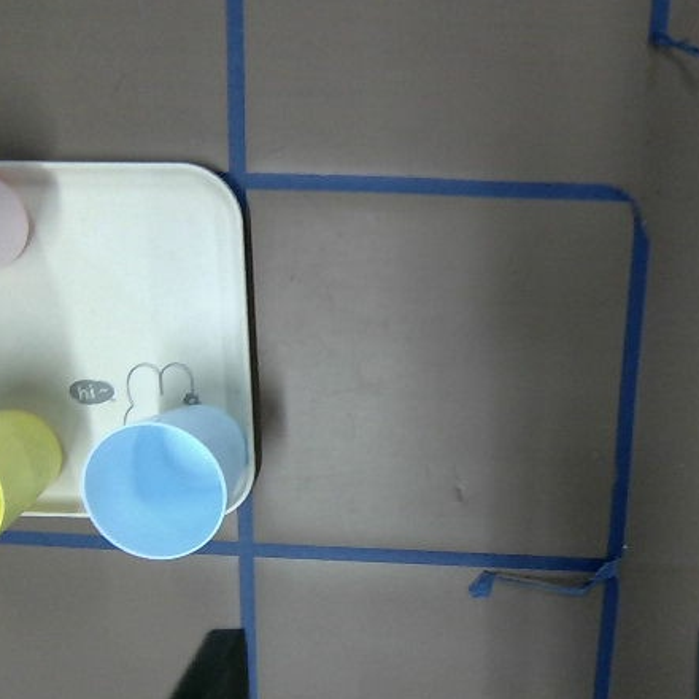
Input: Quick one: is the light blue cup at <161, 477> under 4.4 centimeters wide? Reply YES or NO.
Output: NO
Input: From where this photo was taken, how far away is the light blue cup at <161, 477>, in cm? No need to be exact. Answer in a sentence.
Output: From the viewpoint of this photo, the light blue cup at <161, 477> is 43 centimeters away.
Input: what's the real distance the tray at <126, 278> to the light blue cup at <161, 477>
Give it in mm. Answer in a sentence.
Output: The tray at <126, 278> and the light blue cup at <161, 477> sit about 121 millimeters from each other.
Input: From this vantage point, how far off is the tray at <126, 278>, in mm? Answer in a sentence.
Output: The distance from the camera to the tray at <126, 278> is 440 millimeters.
